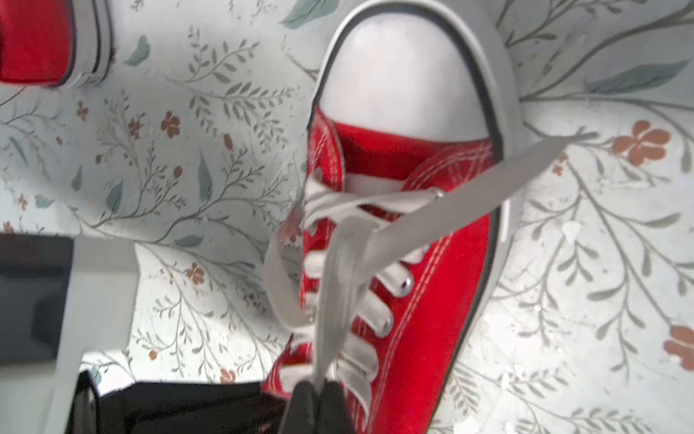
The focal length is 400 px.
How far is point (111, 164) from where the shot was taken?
0.280 metres

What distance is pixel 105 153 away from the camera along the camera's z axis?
0.916 feet

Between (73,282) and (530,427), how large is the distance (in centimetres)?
20.0

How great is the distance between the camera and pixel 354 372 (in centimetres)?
16.1

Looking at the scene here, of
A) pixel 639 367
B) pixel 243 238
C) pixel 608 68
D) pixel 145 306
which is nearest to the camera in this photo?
pixel 608 68

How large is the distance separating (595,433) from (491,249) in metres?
0.094

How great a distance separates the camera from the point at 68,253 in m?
0.120

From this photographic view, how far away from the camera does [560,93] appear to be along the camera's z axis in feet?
0.518

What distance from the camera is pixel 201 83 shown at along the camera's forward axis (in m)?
0.228

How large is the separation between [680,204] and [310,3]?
0.173m

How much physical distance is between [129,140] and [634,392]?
0.308m

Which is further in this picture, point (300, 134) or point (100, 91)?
point (100, 91)

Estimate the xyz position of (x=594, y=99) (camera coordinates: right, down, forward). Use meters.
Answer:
(0.094, -0.042, 0.154)

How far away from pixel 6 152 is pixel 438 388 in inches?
15.91

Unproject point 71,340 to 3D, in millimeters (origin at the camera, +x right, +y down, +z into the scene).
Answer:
(-87, 36, 122)

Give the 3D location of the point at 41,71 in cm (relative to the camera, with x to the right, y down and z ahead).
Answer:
(-18.6, -8.2, 22.2)

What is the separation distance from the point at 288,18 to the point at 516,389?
0.201m

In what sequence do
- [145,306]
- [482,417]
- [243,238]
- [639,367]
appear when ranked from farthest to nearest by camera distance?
[145,306]
[243,238]
[482,417]
[639,367]

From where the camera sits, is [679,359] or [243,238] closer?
[679,359]

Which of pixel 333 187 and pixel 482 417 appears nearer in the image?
pixel 333 187

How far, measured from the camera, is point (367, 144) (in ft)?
0.524

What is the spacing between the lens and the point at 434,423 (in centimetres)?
22.0

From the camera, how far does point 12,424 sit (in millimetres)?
127
